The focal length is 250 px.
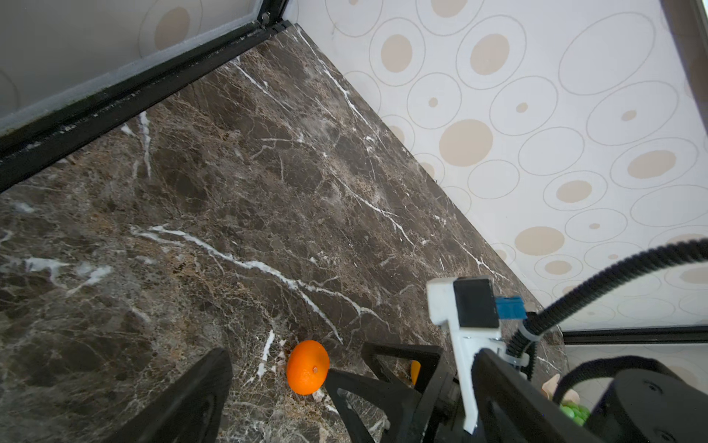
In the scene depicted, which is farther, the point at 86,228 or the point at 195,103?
the point at 195,103

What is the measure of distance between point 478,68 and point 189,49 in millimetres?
468

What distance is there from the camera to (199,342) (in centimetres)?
21.7

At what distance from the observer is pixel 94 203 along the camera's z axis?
0.669ft

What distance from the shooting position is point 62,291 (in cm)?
17.8

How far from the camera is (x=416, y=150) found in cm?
58.0

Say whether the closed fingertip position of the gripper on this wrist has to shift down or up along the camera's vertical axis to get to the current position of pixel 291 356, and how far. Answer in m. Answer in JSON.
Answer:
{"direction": "down", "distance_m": 0.074}

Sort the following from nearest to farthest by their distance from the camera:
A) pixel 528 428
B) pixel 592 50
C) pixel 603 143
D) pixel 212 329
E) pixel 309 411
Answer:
pixel 528 428 < pixel 212 329 < pixel 309 411 < pixel 592 50 < pixel 603 143

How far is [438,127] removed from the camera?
1.745 ft

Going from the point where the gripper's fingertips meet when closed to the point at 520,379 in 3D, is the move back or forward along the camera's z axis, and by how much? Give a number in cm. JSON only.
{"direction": "back", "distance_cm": 1.9}

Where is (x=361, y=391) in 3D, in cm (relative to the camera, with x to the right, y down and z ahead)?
(0.8, 11.9, 18.5)

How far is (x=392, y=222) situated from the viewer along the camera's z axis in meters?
0.442

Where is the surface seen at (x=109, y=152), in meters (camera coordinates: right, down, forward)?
(-0.216, -0.057, 0.221)

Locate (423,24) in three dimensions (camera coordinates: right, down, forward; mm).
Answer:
(124, -315, 425)

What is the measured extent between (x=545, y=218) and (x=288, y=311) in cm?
63.5

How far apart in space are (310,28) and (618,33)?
49.3 centimetres

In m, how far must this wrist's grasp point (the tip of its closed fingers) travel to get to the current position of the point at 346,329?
0.230

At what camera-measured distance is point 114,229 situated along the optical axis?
0.206m

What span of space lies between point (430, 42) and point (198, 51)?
0.378m

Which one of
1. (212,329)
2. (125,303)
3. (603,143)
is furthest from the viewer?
(603,143)

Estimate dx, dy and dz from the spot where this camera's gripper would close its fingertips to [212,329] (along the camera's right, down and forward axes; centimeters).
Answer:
(-12.6, 4.2, 13.2)

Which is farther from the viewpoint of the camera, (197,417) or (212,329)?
(212,329)

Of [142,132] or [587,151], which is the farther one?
[587,151]

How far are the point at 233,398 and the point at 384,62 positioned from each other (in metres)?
0.533

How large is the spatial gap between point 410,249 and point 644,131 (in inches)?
17.34

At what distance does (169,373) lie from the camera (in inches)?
7.79

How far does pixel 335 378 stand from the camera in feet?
0.666
